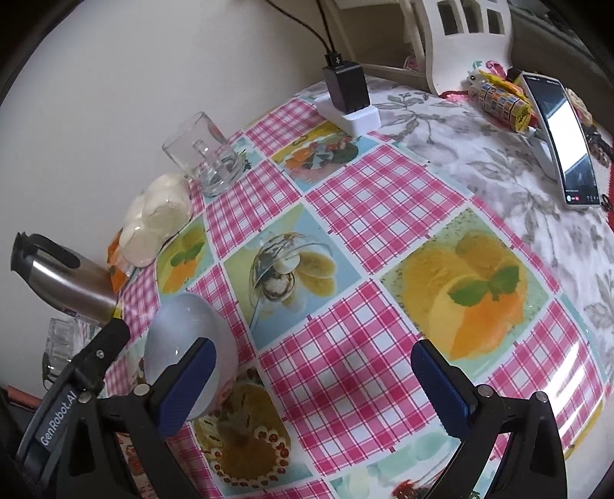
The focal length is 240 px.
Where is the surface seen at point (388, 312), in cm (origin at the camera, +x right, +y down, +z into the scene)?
(6.0, 3.2, 17.4)

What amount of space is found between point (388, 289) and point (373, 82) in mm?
405

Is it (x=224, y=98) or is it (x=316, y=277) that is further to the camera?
(x=224, y=98)

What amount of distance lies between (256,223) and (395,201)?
0.154 m

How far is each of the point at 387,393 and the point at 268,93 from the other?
0.556 metres

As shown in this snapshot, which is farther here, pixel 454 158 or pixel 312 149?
pixel 312 149

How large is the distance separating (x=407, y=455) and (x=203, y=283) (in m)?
0.271

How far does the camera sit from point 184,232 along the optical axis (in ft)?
1.059

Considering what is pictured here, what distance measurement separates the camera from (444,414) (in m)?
0.069

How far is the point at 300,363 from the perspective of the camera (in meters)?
0.184

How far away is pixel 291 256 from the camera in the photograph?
0.229m

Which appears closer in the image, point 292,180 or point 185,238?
point 292,180

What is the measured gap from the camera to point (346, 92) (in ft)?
0.731

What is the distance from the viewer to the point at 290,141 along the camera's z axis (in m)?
0.320

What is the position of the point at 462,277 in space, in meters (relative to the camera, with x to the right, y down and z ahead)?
(0.121, 0.005, 0.161)

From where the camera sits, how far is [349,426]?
0.148m

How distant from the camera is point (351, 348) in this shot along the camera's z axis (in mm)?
174
